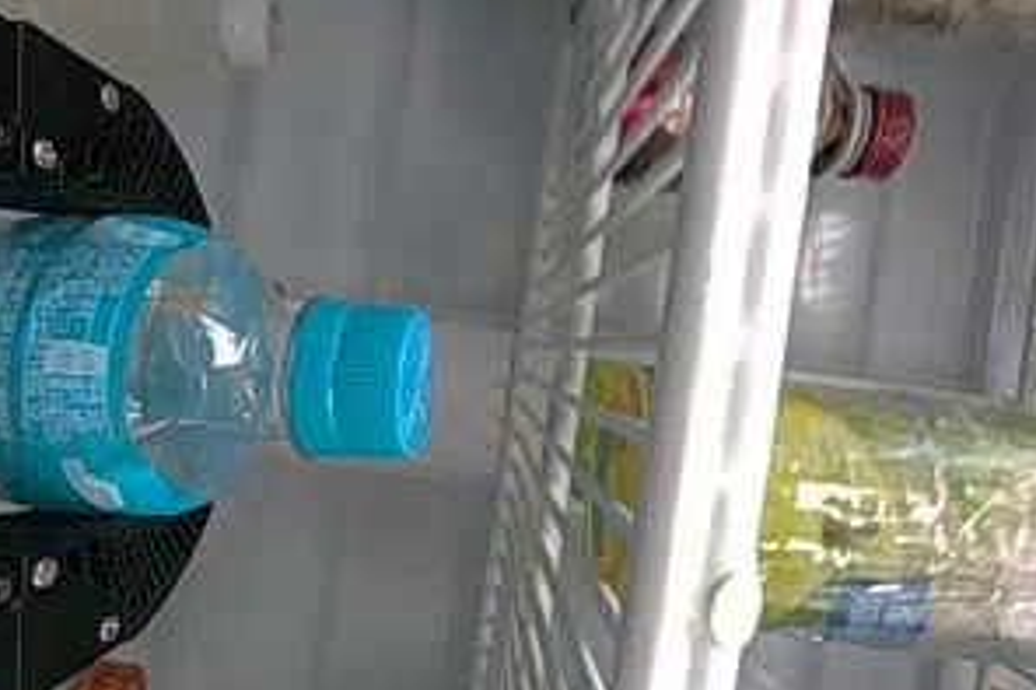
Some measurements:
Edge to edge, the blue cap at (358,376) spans 0.030 metres.
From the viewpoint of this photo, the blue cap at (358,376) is 0.145 metres away.
